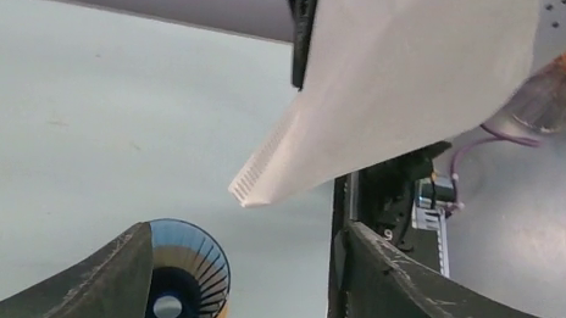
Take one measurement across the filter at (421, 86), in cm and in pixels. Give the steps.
True size: about 6.2 cm
Opposite edges: (310, 43), (491, 113)
Size in pixels = sqrt((491 - 310)^2 + (113 - 43)^2) = 194 px
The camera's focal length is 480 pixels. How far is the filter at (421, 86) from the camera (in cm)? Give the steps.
Distance = focal length * true size / size in pixels = 480 * 6.2 / 194 = 15.3 cm
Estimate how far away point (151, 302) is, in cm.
41.1
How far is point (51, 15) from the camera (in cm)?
76.9
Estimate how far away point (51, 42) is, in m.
0.736
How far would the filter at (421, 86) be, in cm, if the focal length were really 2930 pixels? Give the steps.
Distance = focal length * true size / size in pixels = 2930 * 6.2 / 194 = 93.6 cm
